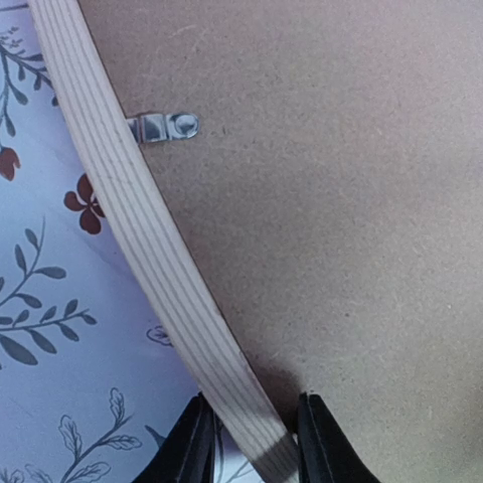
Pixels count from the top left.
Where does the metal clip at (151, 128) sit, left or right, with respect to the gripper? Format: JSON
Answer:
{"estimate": "left"}
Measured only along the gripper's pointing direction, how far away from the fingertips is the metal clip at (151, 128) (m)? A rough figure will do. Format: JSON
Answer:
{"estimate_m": 0.04}
